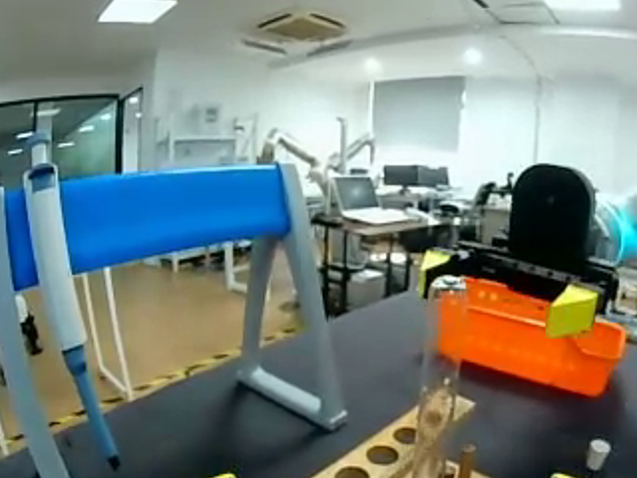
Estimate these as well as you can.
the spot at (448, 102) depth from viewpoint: 5.62 m
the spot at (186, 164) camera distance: 4.72 m
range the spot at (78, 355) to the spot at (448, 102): 6.07 m
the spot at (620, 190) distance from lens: 4.03 m
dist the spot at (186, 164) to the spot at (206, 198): 4.68 m
